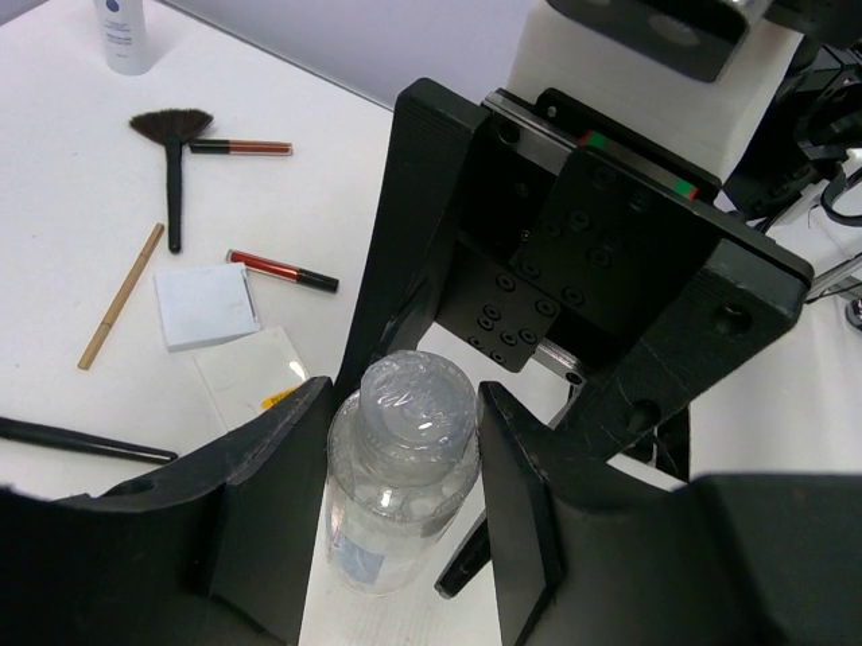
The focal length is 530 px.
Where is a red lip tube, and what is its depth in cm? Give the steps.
Pixel: (256, 263)
Opposite edges: (228, 255), (337, 286)
Size in pixels = √((337 − 228)² + (286 − 255)²) = 113 px
Physical size ≈ 10.2 cm
Distance = focal length × physical size ÷ size in pixels = 530 × 10.2 ÷ 113 = 47.8 cm
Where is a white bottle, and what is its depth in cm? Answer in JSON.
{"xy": [127, 53], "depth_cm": 55.0}
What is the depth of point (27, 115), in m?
0.501
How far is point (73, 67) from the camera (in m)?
0.550
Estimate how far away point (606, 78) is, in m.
0.119
